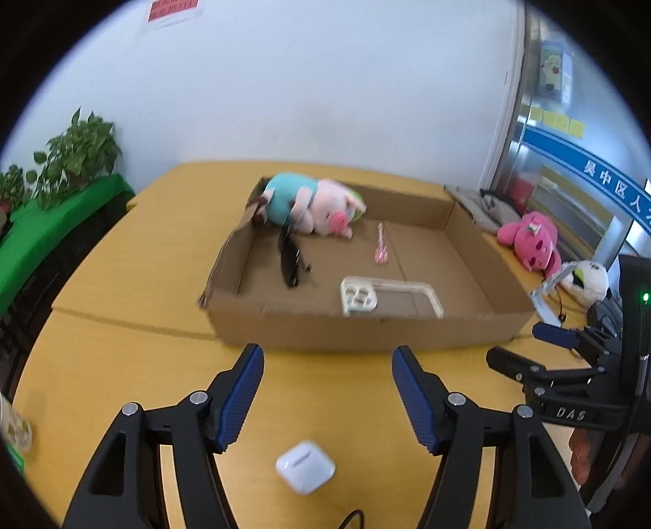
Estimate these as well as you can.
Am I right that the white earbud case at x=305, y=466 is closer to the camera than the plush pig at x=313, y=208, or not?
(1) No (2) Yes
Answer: 2
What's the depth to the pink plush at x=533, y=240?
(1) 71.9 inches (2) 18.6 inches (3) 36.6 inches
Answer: 2
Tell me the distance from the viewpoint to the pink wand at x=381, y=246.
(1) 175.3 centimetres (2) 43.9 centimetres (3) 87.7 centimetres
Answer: 2
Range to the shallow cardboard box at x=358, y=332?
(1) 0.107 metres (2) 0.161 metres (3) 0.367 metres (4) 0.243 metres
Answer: 4
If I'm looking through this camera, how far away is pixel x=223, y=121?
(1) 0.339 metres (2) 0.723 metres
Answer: 2
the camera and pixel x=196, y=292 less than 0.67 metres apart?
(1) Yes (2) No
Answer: 1
